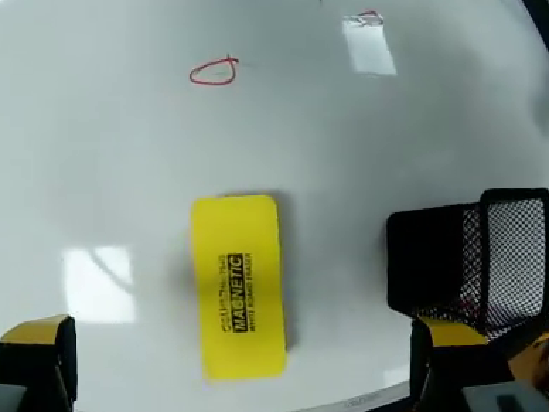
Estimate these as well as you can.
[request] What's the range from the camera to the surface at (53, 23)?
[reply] 181mm.
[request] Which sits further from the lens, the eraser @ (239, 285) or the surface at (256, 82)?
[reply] The surface at (256, 82).
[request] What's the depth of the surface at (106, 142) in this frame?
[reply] 182mm.
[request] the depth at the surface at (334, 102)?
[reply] 209mm.
